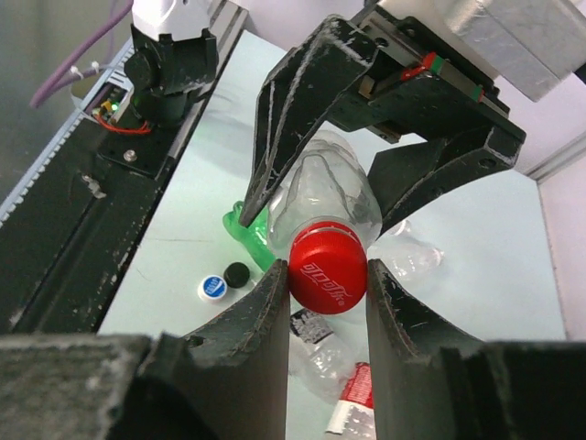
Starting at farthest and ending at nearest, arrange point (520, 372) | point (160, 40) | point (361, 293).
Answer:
point (160, 40) > point (361, 293) > point (520, 372)

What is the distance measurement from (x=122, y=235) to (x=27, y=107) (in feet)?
0.629

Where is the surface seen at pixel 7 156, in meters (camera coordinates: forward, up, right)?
(0.454, 0.069, -0.306)

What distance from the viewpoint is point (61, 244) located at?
0.430 meters

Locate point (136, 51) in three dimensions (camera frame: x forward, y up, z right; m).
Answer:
(0.435, 0.179, -0.165)

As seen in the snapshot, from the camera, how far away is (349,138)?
66.5 cm

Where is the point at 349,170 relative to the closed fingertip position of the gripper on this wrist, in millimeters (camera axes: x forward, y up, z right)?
(44, 42, 14)

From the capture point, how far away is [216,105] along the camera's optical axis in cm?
60.0

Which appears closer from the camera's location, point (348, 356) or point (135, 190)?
point (348, 356)

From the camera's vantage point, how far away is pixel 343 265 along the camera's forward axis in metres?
0.137

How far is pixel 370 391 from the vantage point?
420mm

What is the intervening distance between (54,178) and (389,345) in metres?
0.483

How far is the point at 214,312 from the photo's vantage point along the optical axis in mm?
458

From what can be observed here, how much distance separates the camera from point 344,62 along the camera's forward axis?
144 mm

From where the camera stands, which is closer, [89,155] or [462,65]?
[462,65]

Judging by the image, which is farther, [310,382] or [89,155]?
[89,155]

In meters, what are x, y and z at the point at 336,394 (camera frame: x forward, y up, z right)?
(0.436, -0.195, 0.049)

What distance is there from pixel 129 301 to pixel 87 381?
43.3 cm

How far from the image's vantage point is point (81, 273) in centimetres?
42.6

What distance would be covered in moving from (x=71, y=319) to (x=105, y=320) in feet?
0.096

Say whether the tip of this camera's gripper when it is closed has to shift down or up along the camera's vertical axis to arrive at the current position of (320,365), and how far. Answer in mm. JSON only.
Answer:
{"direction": "down", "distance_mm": 137}

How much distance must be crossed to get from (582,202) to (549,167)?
0.125 metres

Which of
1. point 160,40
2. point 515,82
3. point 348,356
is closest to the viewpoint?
point 515,82

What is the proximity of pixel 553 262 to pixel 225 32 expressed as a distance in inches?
29.80

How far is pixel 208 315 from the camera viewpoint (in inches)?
17.86

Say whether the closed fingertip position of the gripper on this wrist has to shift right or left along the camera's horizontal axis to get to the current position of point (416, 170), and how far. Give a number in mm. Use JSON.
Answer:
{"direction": "right", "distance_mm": 51}

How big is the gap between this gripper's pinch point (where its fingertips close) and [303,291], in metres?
0.014
